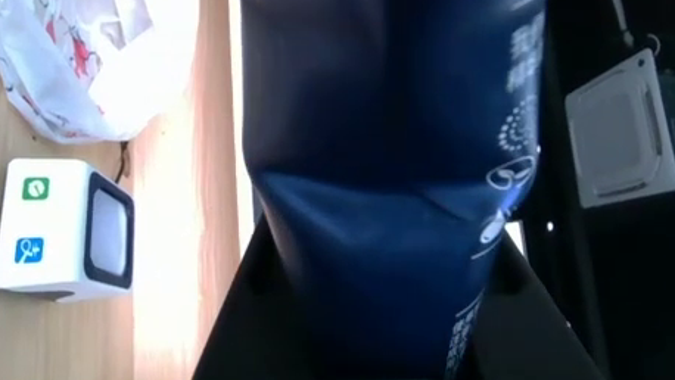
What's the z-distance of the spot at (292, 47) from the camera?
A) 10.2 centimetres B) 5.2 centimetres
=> B
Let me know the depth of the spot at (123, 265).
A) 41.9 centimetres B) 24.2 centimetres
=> A
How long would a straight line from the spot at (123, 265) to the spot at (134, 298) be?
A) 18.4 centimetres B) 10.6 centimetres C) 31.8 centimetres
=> C
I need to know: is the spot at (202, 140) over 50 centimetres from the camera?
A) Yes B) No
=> A
